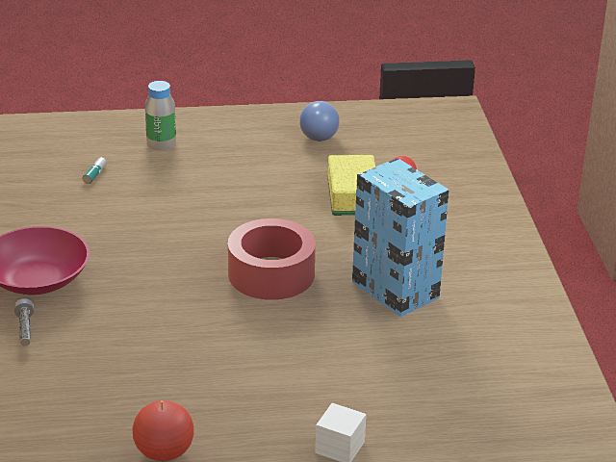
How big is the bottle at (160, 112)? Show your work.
Actual size ≈ 9.8 cm
Edges: (160, 81), (160, 149)
Size in pixels = 149 - 81 = 68 px
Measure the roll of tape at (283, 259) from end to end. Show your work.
Actual size ≈ 10.4 cm
Edges: (228, 259), (314, 259)
Size in pixels = 314 - 228 = 86 px
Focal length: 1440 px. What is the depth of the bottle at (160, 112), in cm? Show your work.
Distance from the camera = focal length · actual size / size in pixels = 1440 · 9.8 / 68 = 207.5 cm
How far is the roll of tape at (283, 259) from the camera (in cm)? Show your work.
Distance from the camera = focal length · actual size / size in pixels = 1440 · 10.4 / 86 = 174.1 cm
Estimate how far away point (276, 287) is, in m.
1.750
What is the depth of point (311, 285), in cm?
178.7
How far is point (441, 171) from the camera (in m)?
2.020
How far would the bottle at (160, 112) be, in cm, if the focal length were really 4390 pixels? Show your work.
Distance from the camera = focal length · actual size / size in pixels = 4390 · 9.8 / 68 = 632.7 cm
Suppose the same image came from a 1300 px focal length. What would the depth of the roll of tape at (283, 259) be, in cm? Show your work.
Distance from the camera = focal length · actual size / size in pixels = 1300 · 10.4 / 86 = 157.2 cm
